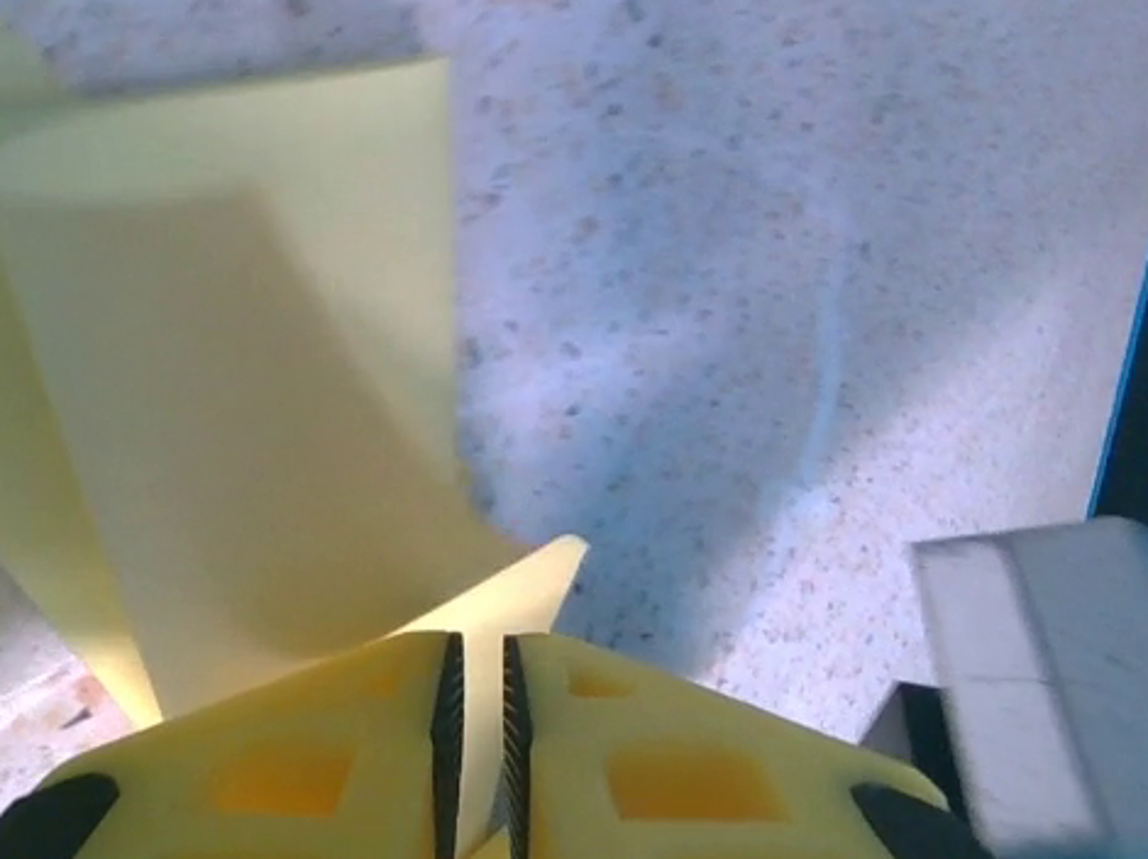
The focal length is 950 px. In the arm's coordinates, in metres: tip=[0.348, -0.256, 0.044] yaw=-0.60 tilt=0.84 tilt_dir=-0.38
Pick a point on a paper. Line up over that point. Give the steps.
Paper: at (235, 506)
Going straight down, the gripper lands at: (286, 557)
Gap right in the picture ≈ -0.006 m
Gap up in the picture ≈ 0.009 m
Picture right, in the arm's axes = (cos(yaw), sin(yaw)) = (cos(-0.60), sin(-0.60)) = (0.825, -0.565)
Picture up, in the arm's axes = (-sin(yaw), cos(yaw)) = (0.565, 0.825)
Move = gap right × picture right + gap up × picture up = -0.006 × (0.825, -0.565) + 0.009 × (0.565, 0.825) = (0.000, 0.011) m
Goal = tip + move = (0.348, -0.256) + (0.000, 0.011) = (0.348, -0.245) m
Length of the move = √(0.000² + 0.011²) = 0.011 m
Lined up already (within 0.02 m)? 0.011 < 0.02, so yes
